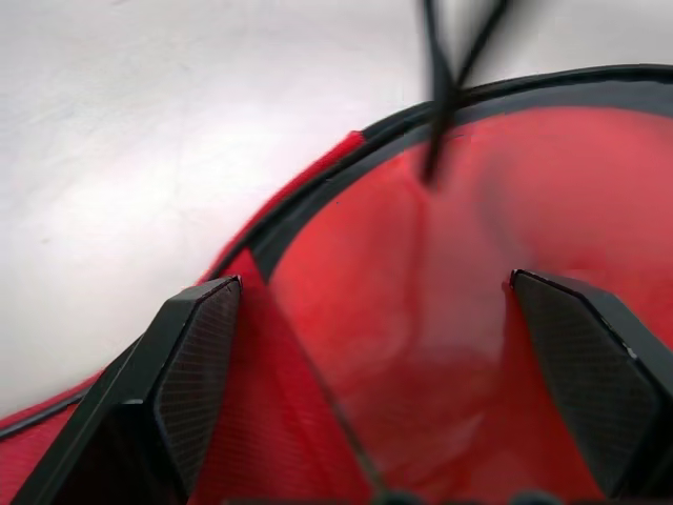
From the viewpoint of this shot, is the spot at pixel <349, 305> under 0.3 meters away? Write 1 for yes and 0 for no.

1

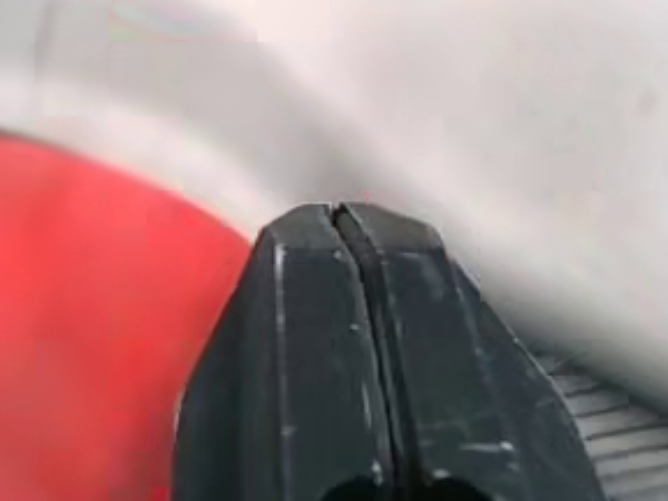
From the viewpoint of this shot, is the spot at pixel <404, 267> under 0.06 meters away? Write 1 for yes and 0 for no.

0

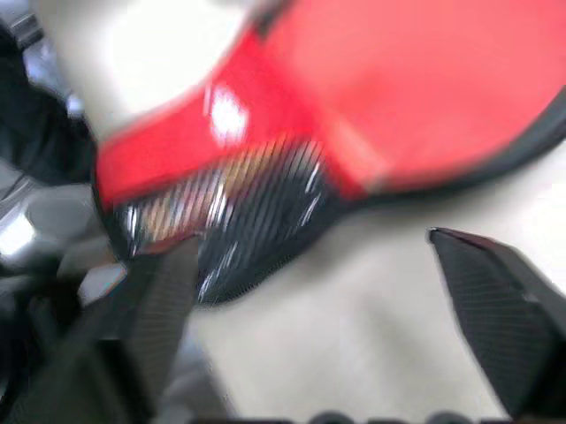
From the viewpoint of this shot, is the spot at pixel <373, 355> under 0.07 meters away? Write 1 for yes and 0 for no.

0

